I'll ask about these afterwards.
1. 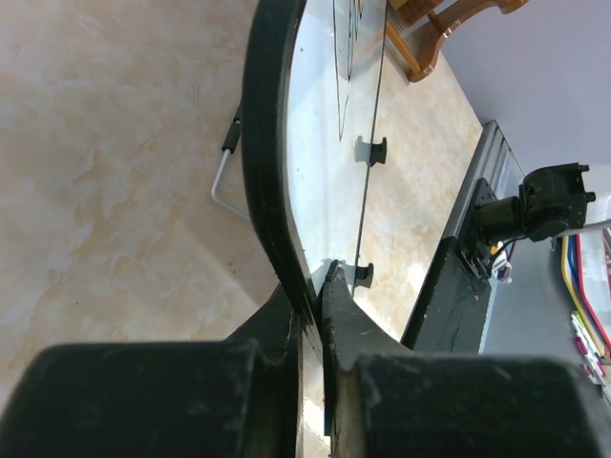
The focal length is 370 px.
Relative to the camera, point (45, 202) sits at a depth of 21 cm.
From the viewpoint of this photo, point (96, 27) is 26 cm away.
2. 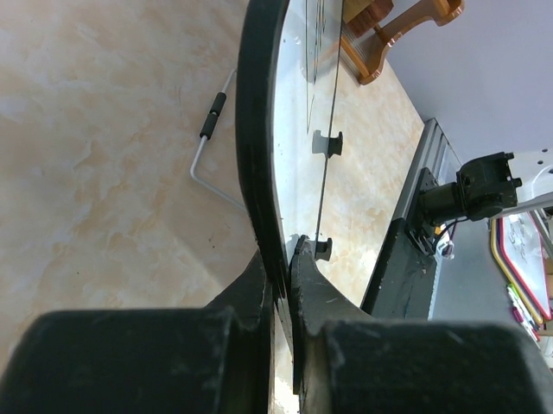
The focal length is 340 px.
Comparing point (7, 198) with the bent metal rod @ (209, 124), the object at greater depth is the bent metal rod @ (209, 124).
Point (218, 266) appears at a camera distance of 29 cm.
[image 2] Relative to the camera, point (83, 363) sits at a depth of 3 cm.
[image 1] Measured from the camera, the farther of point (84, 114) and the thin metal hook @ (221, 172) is the thin metal hook @ (221, 172).
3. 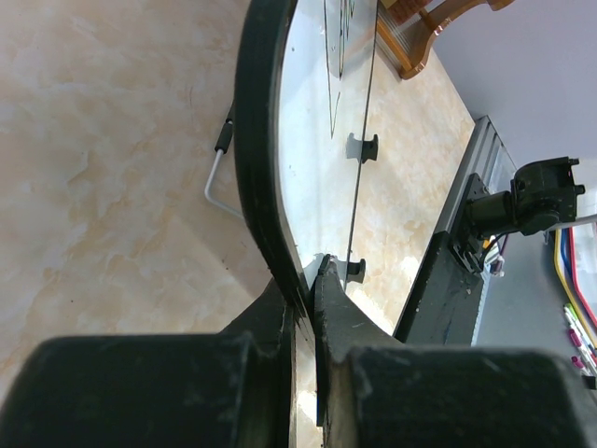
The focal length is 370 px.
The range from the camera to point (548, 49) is 65 cm.
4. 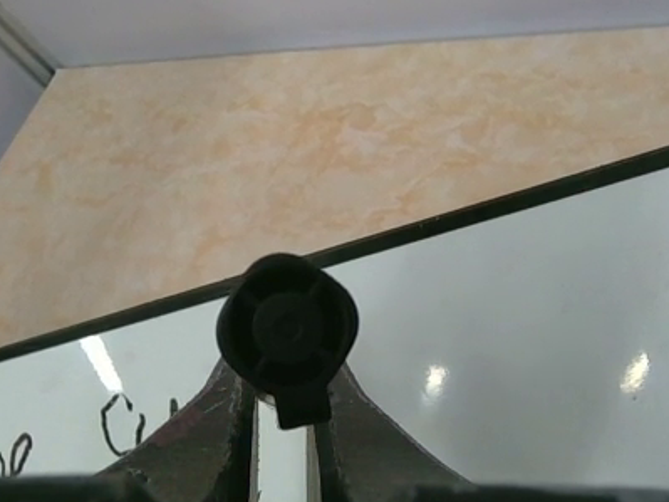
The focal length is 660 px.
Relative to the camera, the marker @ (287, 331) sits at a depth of 8 cm.
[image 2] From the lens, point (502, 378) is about 3 cm away.
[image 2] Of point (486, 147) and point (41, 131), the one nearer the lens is point (41, 131).
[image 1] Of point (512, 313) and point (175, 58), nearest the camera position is point (175, 58).
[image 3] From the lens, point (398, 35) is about 55 cm away.
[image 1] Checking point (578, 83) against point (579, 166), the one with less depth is point (579, 166).
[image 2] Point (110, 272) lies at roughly 23 cm from the camera.
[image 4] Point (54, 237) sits 64 cm from the camera.
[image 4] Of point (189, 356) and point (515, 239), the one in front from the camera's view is point (515, 239).
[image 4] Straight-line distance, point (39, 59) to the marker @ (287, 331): 87 cm.
